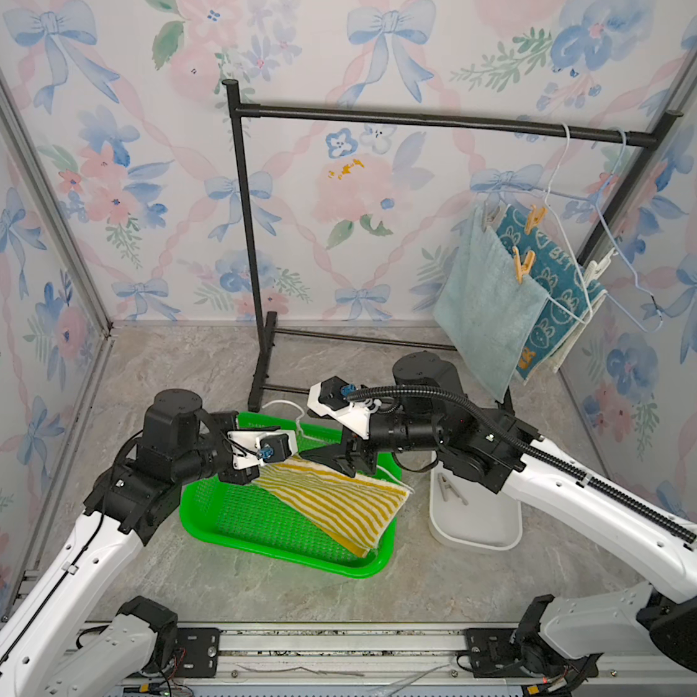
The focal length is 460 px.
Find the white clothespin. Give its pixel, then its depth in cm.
(594, 268), 74.9 cm
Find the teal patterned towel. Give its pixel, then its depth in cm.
(535, 247), 85.3 cm
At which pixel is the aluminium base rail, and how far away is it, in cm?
(224, 673), 74.9 cm
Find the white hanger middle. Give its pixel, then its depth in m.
(571, 246), 0.702 m
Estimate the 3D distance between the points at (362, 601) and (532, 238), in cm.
72.7
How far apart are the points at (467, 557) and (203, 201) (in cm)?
89.0
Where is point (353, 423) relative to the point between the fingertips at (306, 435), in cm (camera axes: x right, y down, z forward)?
5.7, -2.7, -9.3
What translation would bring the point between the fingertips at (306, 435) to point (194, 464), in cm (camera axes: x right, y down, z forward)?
-14.3, 2.6, -8.0
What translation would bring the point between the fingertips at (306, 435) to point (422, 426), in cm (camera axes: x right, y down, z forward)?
14.0, -2.5, -10.2
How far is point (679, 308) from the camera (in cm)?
84.6
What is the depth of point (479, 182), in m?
0.975
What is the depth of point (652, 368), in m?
0.904
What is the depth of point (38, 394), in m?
0.973
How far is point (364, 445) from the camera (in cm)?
59.0
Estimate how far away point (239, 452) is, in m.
0.628
